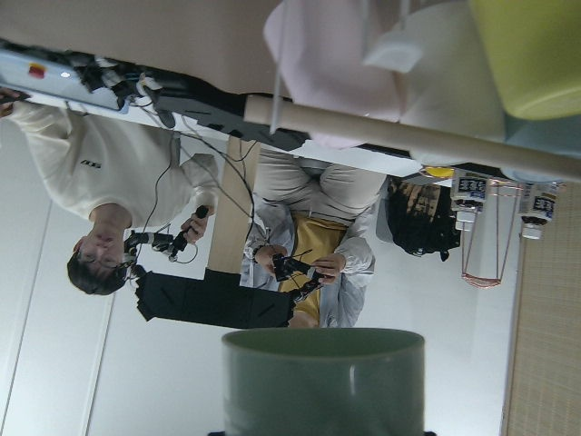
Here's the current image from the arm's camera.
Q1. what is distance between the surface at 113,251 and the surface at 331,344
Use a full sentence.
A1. The distance from the surface at 113,251 to the surface at 331,344 is 106.5 centimeters.

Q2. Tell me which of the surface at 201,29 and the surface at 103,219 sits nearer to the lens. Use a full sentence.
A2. Of the surface at 103,219 and the surface at 201,29, the one nearer the lens is the surface at 201,29.

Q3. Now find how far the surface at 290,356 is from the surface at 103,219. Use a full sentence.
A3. The direct distance between the surface at 103,219 and the surface at 290,356 works out to 118.2 centimeters.

